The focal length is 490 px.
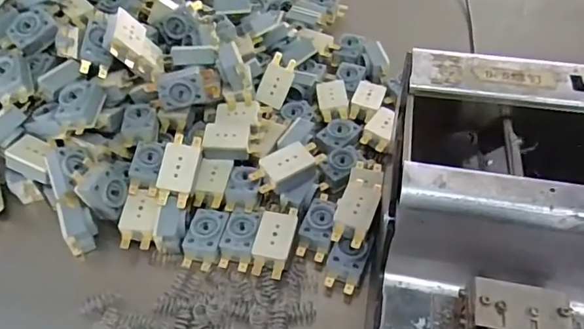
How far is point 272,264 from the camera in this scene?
0.354m

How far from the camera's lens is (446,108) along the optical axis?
318 mm

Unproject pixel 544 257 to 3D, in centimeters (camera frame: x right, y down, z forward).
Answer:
(12.6, 4.6, 24.4)

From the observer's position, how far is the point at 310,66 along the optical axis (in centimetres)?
49.8

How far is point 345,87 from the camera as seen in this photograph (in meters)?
0.468

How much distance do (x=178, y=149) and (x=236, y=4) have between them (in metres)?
0.208

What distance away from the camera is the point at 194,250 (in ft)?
1.193

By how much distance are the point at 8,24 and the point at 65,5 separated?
0.171 ft

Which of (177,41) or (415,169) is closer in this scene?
(415,169)

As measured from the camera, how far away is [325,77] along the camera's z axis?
49.8cm

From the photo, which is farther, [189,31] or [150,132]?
[189,31]

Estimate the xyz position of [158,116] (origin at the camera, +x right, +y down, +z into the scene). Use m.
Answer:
(-0.117, -0.042, 0.431)

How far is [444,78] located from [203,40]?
0.813ft

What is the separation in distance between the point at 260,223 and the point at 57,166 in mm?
163

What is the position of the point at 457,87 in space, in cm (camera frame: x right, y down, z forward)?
(9.4, -4.3, 27.6)

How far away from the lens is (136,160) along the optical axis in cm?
38.9

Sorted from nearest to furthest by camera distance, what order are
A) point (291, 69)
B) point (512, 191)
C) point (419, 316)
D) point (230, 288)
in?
point (512, 191)
point (419, 316)
point (230, 288)
point (291, 69)

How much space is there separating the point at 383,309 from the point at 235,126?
21.3cm

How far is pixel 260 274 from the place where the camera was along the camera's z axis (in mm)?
353

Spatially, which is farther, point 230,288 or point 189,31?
point 189,31

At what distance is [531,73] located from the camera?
0.927ft

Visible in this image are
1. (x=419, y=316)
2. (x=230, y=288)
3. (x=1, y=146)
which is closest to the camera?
(x=419, y=316)
